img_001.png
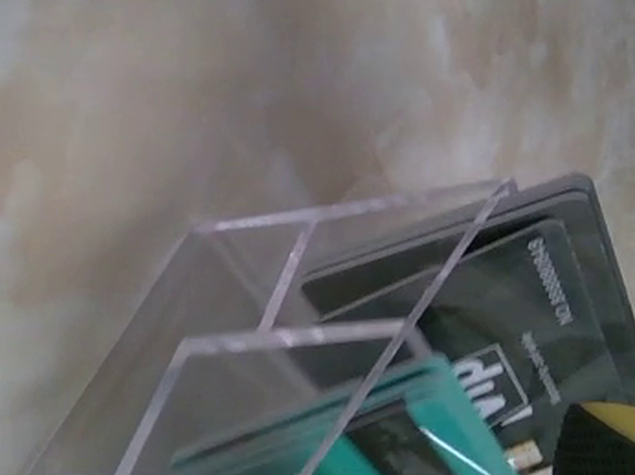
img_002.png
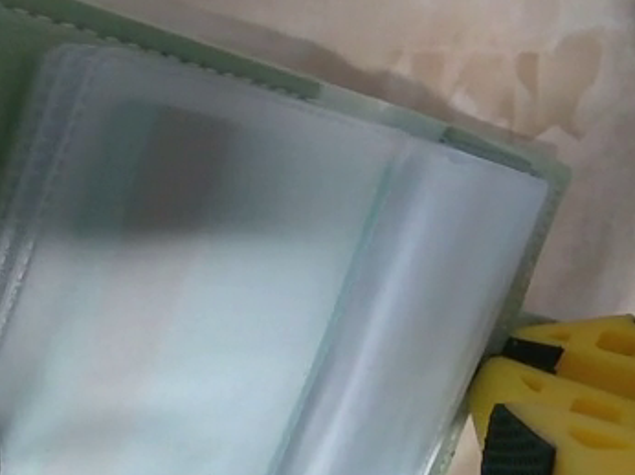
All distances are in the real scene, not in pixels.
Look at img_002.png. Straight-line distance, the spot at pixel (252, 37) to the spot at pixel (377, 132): 0.032 m.
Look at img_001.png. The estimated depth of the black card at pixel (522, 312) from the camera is 0.146 m.
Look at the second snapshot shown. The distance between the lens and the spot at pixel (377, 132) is 0.128 m.
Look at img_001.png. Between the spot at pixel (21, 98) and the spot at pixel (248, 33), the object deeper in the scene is the spot at pixel (248, 33).
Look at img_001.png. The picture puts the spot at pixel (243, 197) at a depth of 0.171 m.
